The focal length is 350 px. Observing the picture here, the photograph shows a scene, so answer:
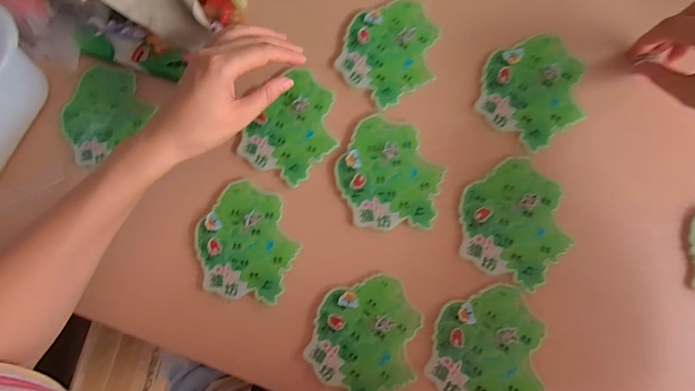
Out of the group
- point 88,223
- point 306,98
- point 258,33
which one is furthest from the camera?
point 306,98

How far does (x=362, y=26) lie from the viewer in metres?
0.354

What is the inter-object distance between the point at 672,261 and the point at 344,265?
0.949 ft

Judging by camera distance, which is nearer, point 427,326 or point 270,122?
point 427,326

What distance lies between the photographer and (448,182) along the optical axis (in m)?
0.326

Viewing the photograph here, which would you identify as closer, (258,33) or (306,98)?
(258,33)

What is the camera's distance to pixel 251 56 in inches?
10.88

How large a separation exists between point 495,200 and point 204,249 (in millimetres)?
278

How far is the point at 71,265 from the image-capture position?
0.261 meters

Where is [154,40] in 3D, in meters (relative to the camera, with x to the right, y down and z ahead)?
(-0.189, -0.152, 0.340)

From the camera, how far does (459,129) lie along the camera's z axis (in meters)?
0.333

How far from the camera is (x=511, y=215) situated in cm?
31.7

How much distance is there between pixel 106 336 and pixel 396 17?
2.386 feet

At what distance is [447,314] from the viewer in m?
0.310

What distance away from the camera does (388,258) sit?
0.323 meters

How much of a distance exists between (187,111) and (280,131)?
98mm

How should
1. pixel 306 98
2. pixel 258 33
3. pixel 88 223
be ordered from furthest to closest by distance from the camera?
pixel 306 98 → pixel 258 33 → pixel 88 223

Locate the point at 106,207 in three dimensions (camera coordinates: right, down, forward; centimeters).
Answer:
(-18.3, 0.9, 26.3)

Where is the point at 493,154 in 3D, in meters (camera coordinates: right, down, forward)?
(0.138, -0.039, 0.327)

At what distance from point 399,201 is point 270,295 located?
149 mm

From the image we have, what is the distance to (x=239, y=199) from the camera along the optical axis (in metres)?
0.338

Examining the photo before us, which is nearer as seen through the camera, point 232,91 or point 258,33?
point 232,91

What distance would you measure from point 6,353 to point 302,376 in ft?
0.727
